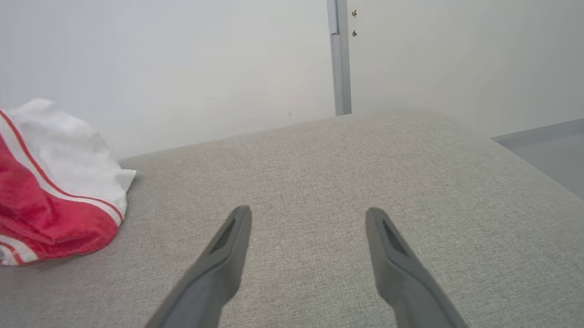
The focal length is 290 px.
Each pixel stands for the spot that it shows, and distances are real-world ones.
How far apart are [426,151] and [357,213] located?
0.462ft

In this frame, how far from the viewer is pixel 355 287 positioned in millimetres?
206

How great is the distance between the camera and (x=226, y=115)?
597 mm

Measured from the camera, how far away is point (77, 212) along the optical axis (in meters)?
0.256

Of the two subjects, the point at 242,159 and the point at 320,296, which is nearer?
the point at 320,296

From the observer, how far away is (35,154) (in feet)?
0.881

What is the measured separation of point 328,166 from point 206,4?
0.376m

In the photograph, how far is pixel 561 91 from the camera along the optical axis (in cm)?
83.1

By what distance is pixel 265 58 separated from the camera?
0.561 metres

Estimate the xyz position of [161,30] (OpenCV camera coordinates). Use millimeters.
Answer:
(-224, -230, 507)

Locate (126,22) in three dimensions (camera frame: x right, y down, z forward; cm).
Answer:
(-27.6, -23.6, 49.2)

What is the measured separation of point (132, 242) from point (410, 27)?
0.682 metres

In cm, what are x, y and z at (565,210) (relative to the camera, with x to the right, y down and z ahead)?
(23.8, 4.1, 23.8)

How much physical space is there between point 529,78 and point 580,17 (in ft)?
0.664

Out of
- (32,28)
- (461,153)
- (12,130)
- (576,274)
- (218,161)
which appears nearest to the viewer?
(576,274)

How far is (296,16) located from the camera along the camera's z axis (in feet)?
1.766

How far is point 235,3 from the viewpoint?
51.0 cm

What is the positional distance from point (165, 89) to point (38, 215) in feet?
1.191

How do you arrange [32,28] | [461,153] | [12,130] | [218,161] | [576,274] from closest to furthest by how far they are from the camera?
[576,274], [12,130], [461,153], [218,161], [32,28]

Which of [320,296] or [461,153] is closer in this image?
[320,296]

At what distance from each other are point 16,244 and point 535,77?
1114 millimetres

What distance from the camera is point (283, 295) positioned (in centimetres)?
20.8

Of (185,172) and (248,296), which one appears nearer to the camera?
(248,296)
